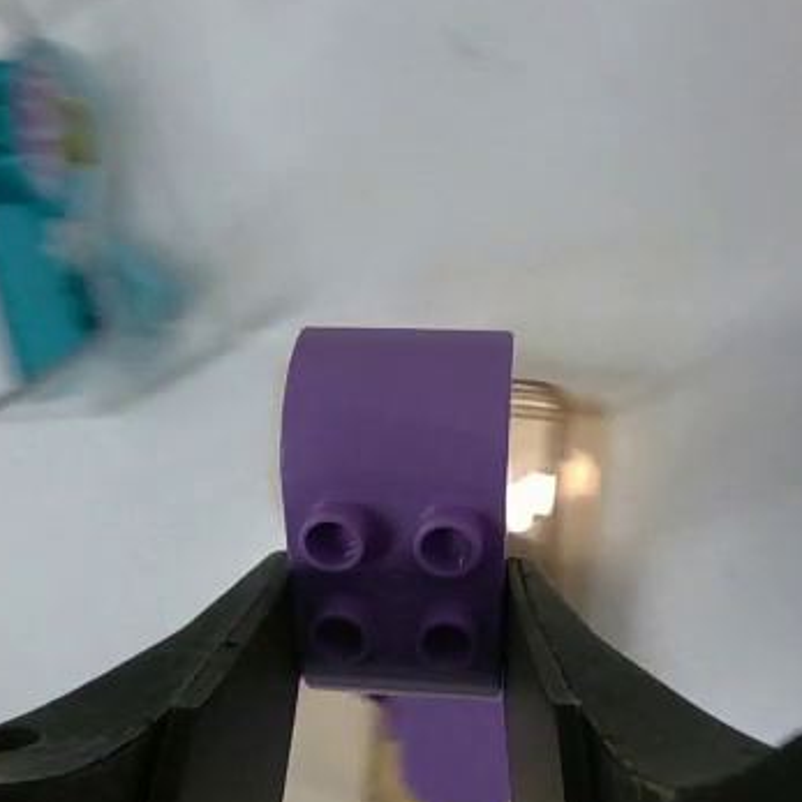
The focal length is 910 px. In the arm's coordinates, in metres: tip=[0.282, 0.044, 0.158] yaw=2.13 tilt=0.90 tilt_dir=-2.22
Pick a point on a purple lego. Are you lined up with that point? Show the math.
Purple lego: at (394, 410)
Going straight down, the gripper lands at: (401, 576)
Error right in the image ≈ 0.008 m
Error up in the image ≈ 0.027 m
Image right, in the arm's axes = (cos(yaw), sin(yaw)) = (cos(2.13), sin(2.13)) = (-0.531, 0.848)
Image up, in the arm's axes = (-sin(yaw), cos(yaw)) = (-0.848, -0.531)
Move = error right * image right + error up * image up = 0.008 * (-0.531, 0.848) + 0.027 * (-0.848, -0.531) = (-0.027, -0.008) m
Goal = tip + move = (0.282, 0.044) + (-0.027, -0.008) = (0.255, 0.036) m
Length of the move = sqrt((-0.027)^2 + (-0.008)^2) = 0.028 m
Lined up (within 0.02 m)? 0.028 >= 0.02, so no
